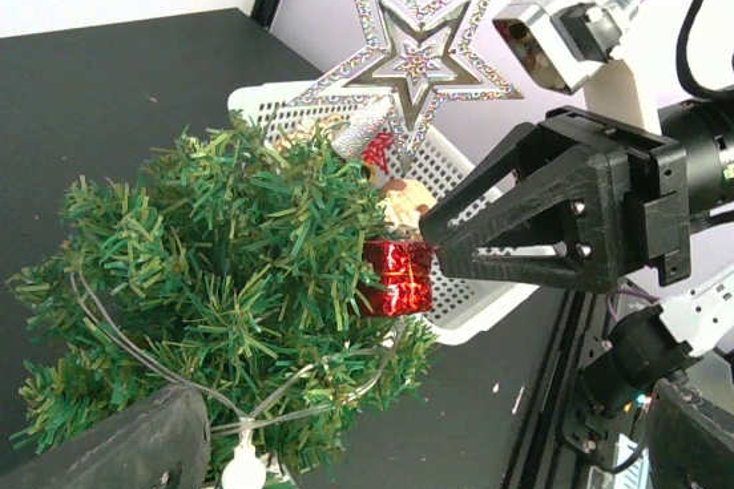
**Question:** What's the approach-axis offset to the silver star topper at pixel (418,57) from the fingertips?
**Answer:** roughly 12 centimetres

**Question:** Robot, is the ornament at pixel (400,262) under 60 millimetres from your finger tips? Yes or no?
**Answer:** no

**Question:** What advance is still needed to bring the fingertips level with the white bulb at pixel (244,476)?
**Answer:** roughly 6 centimetres

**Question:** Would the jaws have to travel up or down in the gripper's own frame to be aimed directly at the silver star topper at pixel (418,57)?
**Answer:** up

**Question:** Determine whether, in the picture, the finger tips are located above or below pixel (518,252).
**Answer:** below

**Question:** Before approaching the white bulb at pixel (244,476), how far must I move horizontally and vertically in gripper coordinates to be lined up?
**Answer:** 7 centimetres left, 9 centimetres down

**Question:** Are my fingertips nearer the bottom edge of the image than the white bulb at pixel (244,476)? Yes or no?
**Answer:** no

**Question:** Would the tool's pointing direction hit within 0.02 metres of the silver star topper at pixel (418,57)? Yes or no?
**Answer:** no

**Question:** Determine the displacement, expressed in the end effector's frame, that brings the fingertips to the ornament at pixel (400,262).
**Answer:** 1 centimetre left, 4 centimetres down, 13 centimetres forward

